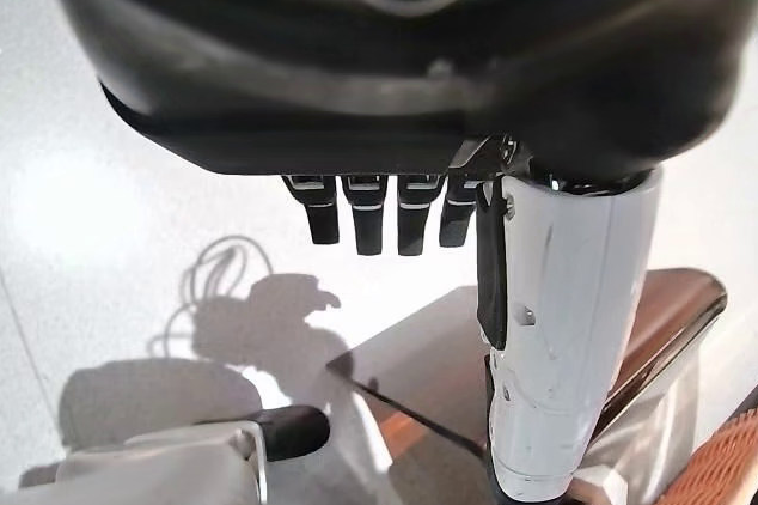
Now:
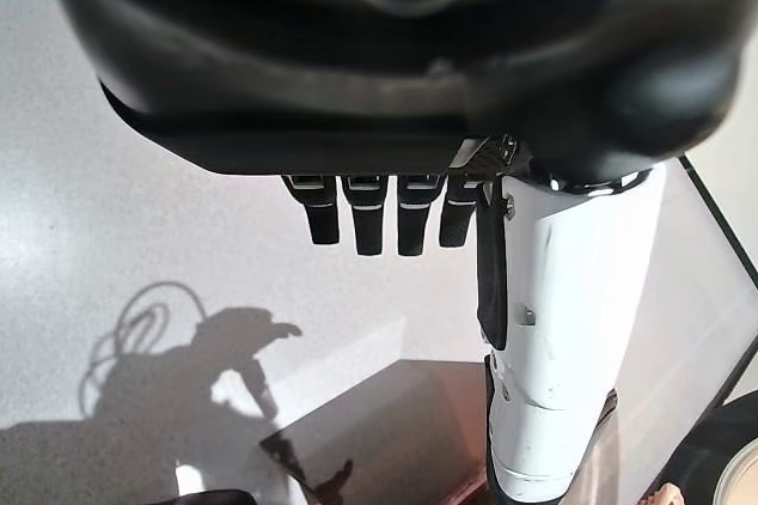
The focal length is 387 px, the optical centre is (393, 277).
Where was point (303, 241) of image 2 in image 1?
hidden
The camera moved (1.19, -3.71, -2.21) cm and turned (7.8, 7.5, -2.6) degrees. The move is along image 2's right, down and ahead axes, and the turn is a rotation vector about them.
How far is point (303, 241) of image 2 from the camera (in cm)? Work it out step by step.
Same point in image 1: hidden, so can't triangulate
Estimated depth ~ 64.9 cm
